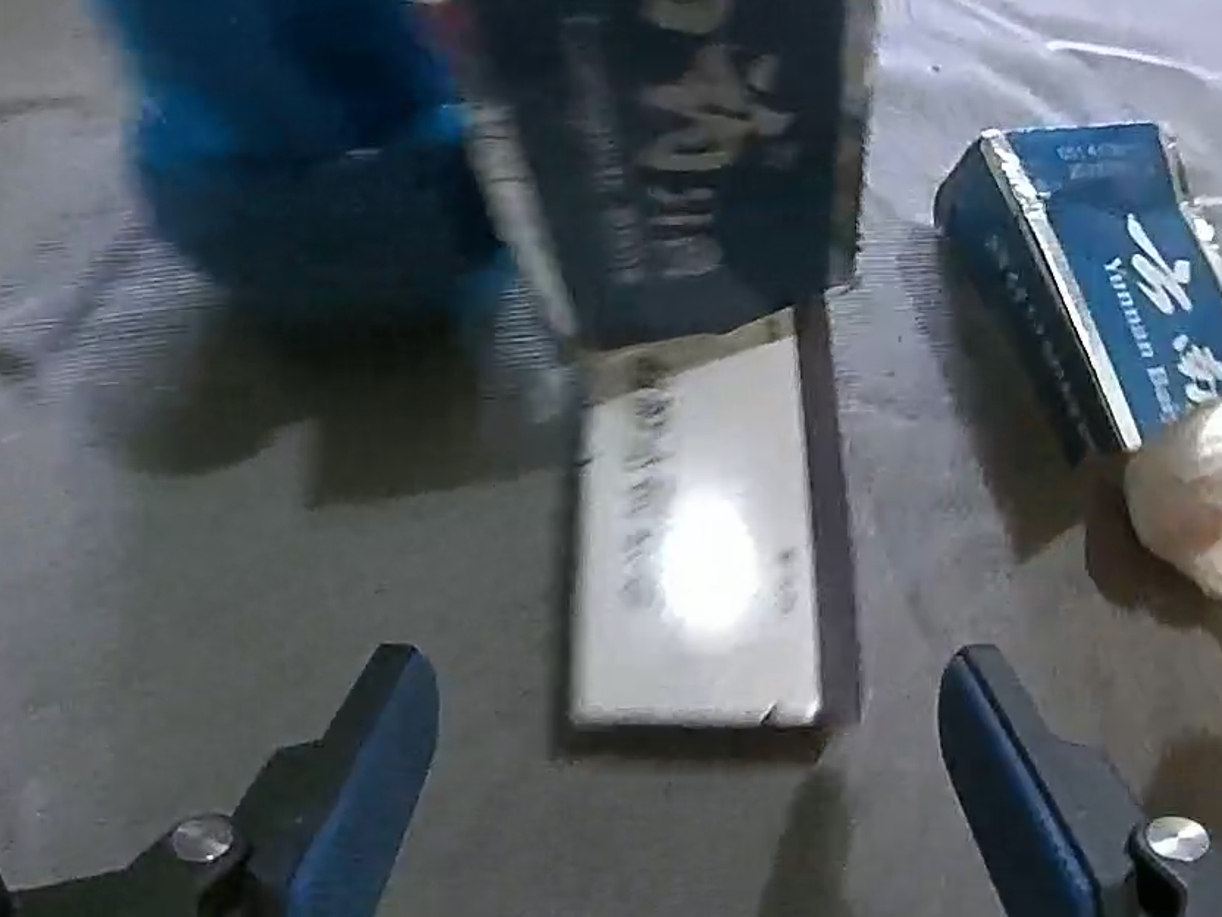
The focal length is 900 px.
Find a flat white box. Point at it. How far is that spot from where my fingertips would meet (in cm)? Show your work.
Where the fingertips would meet: at (679, 662), depth ≈ 13.1 cm
Flat white box: at (698, 550), depth ≈ 14.2 cm
Ahead = object depth - fingertip depth = 14.2 - 13.1 = 1.1 cm
Right of the fingertips ≈ 0.3 cm
Down from the fingertips ≈ -1.5 cm
Total distance = sqrt(ahead^2 + right^2 + down^2) = sqrt(1.1^2 + 0.3^2 + (-1.5)^2) = 1.9 cm
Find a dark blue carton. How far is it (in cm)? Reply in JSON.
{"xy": [698, 65], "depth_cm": 10.3}
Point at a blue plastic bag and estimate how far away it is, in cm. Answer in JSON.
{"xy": [241, 5], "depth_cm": 8.9}
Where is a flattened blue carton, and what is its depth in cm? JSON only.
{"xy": [1100, 263], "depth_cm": 16.6}
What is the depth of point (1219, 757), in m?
0.169
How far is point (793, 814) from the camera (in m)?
0.143
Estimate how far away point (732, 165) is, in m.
0.121
